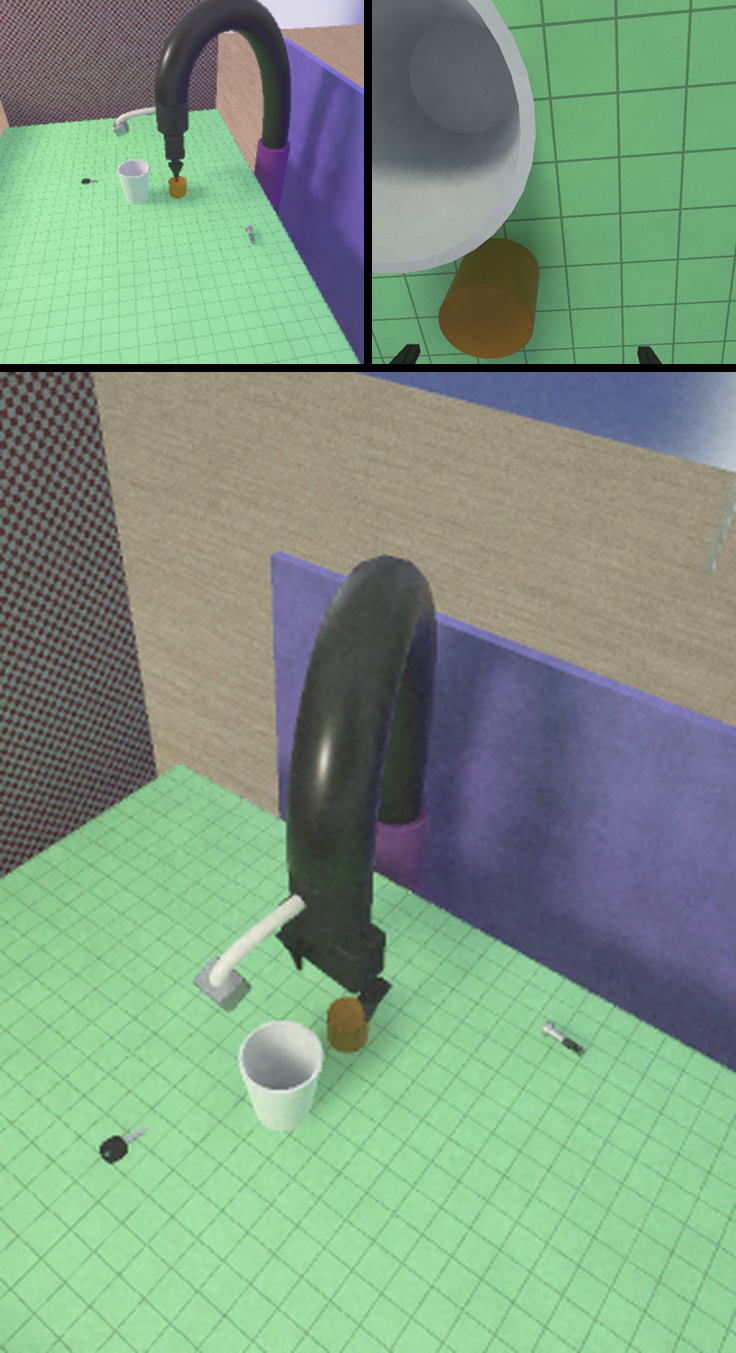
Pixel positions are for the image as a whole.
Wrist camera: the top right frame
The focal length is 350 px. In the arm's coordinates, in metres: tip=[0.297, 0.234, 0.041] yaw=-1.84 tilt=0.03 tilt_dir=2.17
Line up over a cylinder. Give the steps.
Cylinder: pixel (492, 300)
Where the gripper would land: (532, 321)
Gap right in the picture ≈ -0.017 m
Gap up in the picture ≈ 0.011 m
Picture right, in the arm's axes = (cos(yaw), sin(yaw)) = (cos(-1.84), sin(-1.84)) = (-0.266, -0.964)
Picture up, in the arm's axes = (-sin(yaw), cos(yaw)) = (0.964, -0.266)
Move = gap right × picture right + gap up × picture up = -0.017 × (-0.266, -0.964) + 0.011 × (0.964, -0.266) = (0.015, 0.013) m
Target = tip + move = (0.297, 0.234) + (0.015, 0.013) = (0.312, 0.247) m
Distance to move = √(0.015² + 0.013²) = 0.01985 m
Already lined up (within 0.02 m)? 0.01985 < 0.02, so yes
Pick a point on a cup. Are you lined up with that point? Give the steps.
Cup: pixel (415, 131)
Where the gripper would land: (532, 321)
Gap right in the picture ≈ -0.045 m
Gap up in the picture ≈ 0.078 m
Picture right, in the arm's axes = (cos(yaw), sin(yaw)) = (cos(-1.84), sin(-1.84)) = (-0.266, -0.964)
Picture up, in the arm's axes = (-sin(yaw), cos(yaw)) = (0.964, -0.266)
Move = gap right × picture right + gap up × picture up = -0.045 × (-0.266, -0.964) + 0.078 × (0.964, -0.266) = (0.087, 0.023) m
Target = tip + move = (0.297, 0.234) + (0.087, 0.023) = (0.384, 0.257) m
Distance to move = √(0.087² + 0.023²) = 0.090 m
Lined up (within 0.02 m)? 0.090 ≥ 0.02, so no
